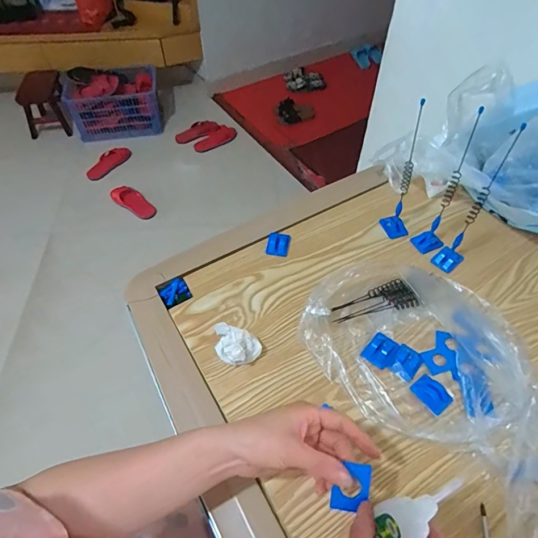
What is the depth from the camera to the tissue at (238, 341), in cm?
50.8
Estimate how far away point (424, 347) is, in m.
0.480
